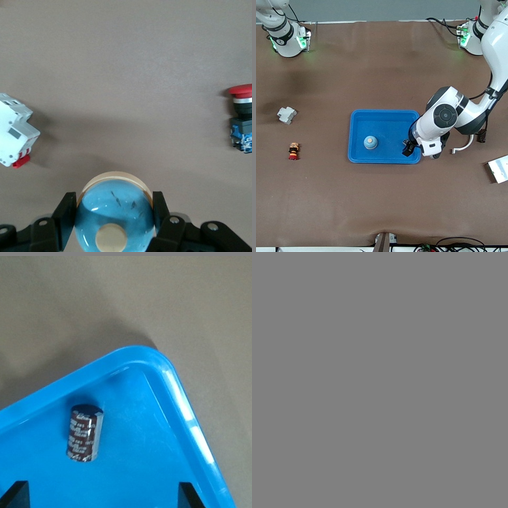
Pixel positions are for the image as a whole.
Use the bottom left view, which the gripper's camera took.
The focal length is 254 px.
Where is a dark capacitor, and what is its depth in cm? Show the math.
Location: (83, 432)
Endpoints: (82, 462), (87, 404)
Size in pixels = √((87 - 82)² + (462 - 404)²) = 58 px
True size ≈ 5.3 cm
Distance from the camera = focal length × true size / size in pixels = 254 × 5.3 / 58 = 23.2 cm
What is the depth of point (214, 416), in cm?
25.1
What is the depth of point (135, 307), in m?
0.21
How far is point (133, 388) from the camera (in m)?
0.24
